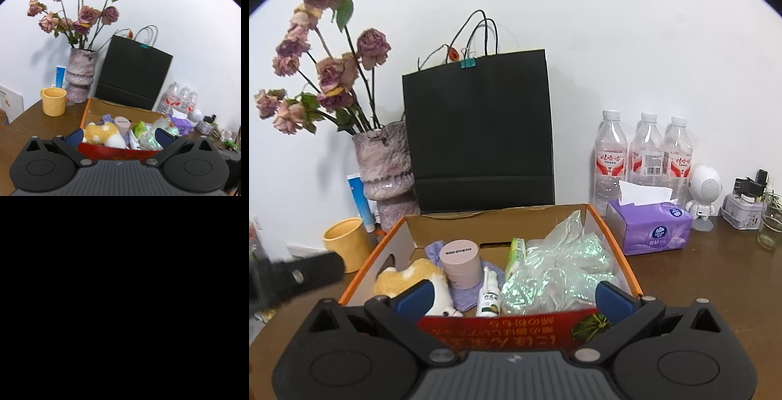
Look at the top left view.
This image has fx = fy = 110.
For this image, determine the depth of the yellow mug at pixel (x=53, y=101). (Unit: cm) No need to be exact. Number only. 34
Where along the depth axis is the spot at (x=118, y=17), counting from the camera in cm? No need to be exact. Number only. 43
depth of the spot at (x=124, y=55)
(Unit: cm) No need to be exact. Number only. 40
does the spot at (x=31, y=47) exceed 85cm in distance from the camera no
need distance the yellow mug at pixel (x=53, y=101) to the spot at (x=118, y=17)
(Unit: cm) No need to be exact. Number only. 47
